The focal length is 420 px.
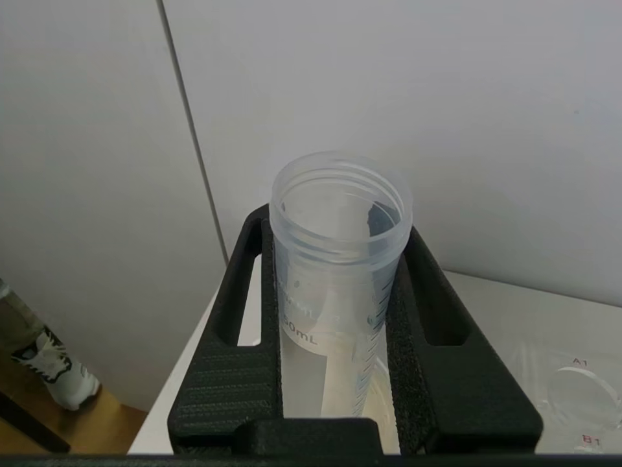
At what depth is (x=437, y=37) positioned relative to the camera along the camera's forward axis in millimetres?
220

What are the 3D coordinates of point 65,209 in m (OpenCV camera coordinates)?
(-0.276, -0.027, 0.454)

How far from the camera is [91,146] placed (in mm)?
363

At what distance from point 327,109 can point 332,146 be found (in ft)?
0.091

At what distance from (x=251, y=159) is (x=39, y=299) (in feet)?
1.791

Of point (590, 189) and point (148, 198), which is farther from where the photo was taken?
point (148, 198)

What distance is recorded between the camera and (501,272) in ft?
1.064

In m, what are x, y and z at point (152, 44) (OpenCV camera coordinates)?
(-0.105, -0.125, 0.270)

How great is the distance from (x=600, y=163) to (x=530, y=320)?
0.119 metres

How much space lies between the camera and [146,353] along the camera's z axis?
2.263ft

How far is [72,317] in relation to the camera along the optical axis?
671 mm

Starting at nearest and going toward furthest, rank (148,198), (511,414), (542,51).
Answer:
(511,414) < (542,51) < (148,198)

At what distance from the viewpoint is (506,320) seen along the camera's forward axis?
0.306m

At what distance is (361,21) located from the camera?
224mm

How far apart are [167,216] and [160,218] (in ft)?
0.036

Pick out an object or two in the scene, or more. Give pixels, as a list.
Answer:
- empty clear test tube (337, 272)

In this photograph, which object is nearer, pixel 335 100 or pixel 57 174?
pixel 335 100

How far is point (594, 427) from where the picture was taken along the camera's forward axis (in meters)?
0.218
